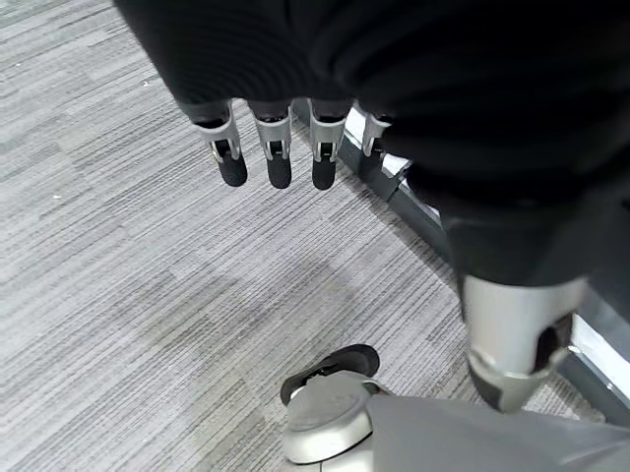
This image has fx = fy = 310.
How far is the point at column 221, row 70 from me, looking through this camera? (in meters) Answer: 0.069 meters
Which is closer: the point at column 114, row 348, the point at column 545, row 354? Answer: The point at column 545, row 354
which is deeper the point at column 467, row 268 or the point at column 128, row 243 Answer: The point at column 128, row 243
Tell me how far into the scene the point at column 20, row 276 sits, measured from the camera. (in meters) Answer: 0.574 meters
